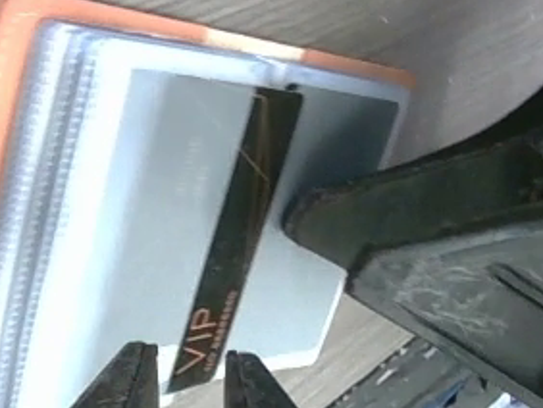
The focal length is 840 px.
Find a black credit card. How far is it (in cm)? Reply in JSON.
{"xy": [276, 104], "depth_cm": 21.1}
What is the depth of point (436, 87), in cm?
29.0
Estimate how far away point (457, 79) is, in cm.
29.8
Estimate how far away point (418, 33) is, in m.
0.267
